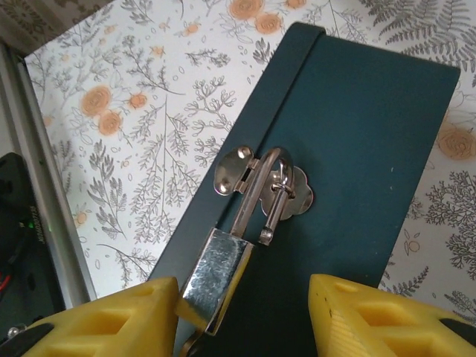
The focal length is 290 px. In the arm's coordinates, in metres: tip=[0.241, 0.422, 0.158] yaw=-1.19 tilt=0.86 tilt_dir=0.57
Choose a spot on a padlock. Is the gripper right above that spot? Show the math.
Padlock: at (219, 285)
Spot straight below the gripper: (243, 288)
Error right in the image ~ -0.004 m
Error up in the image ~ 0.001 m
Image right, in the arm's axes = (cos(yaw), sin(yaw)) = (cos(-1.19), sin(-1.19)) = (0.372, -0.928)
Image up, in the arm's axes = (-sin(yaw), cos(yaw)) = (0.928, 0.372)
Move = error right * image right + error up * image up = -0.004 * (0.372, -0.928) + 0.001 * (0.928, 0.372) = (-0.001, 0.004) m
New position = tip + move = (0.241, 0.422) + (-0.001, 0.004) = (0.240, 0.426) m
Length of the move = sqrt((-0.001)**2 + 0.004**2) = 0.004 m
Lined up (within 0.02 m)? 0.004 < 0.02, so yes
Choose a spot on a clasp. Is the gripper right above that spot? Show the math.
Clasp: at (262, 187)
Spot straight below the gripper: (243, 288)
Error right in the image ~ 0.008 m
Error up in the image ~ 0.032 m
Image right, in the arm's axes = (cos(yaw), sin(yaw)) = (cos(-1.19), sin(-1.19)) = (0.372, -0.928)
Image up, in the arm's axes = (-sin(yaw), cos(yaw)) = (0.928, 0.372)
Move = error right * image right + error up * image up = 0.008 * (0.372, -0.928) + 0.032 * (0.928, 0.372) = (0.033, 0.004) m
New position = tip + move = (0.241, 0.422) + (0.033, 0.004) = (0.274, 0.426) m
Length of the move = sqrt(0.033**2 + 0.004**2) = 0.033 m
Lined up (within 0.02 m)? 0.033 >= 0.02, so no
